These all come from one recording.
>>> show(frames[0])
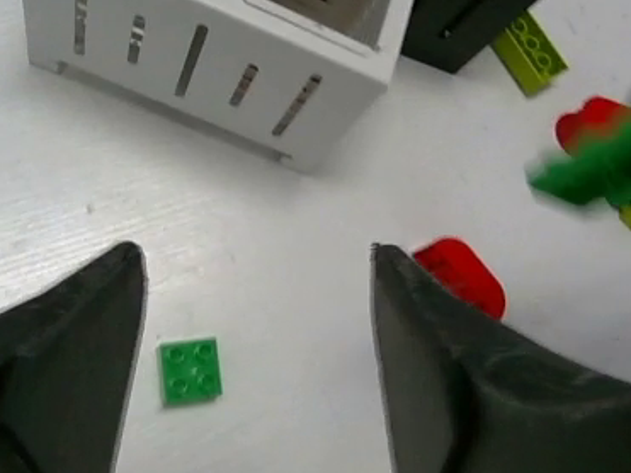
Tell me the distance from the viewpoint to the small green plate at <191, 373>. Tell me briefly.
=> About 36.8 cm.
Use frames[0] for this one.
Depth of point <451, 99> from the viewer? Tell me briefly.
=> It's roughly 49.7 cm from the lens.
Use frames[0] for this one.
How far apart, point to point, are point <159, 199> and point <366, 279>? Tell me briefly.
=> Best guess: 14.2 cm.
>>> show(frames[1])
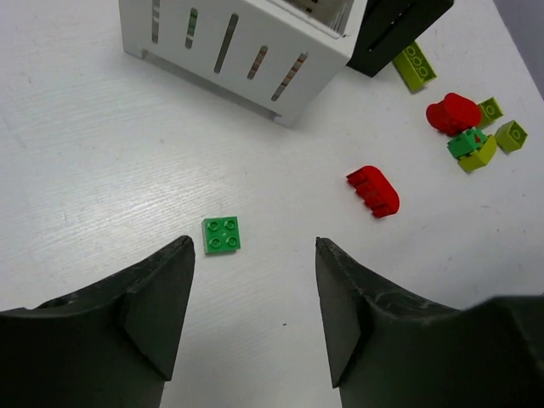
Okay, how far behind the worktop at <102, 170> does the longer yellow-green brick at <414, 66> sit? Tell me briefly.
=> Close to 13.5 cm.
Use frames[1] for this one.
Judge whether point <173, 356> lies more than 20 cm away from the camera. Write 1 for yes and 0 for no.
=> 0
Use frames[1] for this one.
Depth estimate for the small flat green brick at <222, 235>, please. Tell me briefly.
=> Around 31.3 cm.
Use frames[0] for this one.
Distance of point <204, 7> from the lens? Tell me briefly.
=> 30.4 cm.
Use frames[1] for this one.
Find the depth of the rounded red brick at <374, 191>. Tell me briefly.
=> It's 36.9 cm away.
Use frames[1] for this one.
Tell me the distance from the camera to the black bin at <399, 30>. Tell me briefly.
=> Roughly 35.7 cm.
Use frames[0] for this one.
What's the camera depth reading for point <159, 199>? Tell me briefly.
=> Estimated at 40.5 cm.
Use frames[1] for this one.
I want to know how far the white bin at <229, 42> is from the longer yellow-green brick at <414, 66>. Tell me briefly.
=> They're about 28.3 cm apart.
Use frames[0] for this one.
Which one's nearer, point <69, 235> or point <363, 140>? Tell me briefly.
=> Closer: point <69, 235>
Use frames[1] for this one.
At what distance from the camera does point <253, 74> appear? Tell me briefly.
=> Maybe 31.2 cm.
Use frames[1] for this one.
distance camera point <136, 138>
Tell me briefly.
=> It's about 32.3 cm away.
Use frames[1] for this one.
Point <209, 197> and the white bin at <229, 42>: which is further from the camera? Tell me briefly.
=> Probably point <209, 197>.
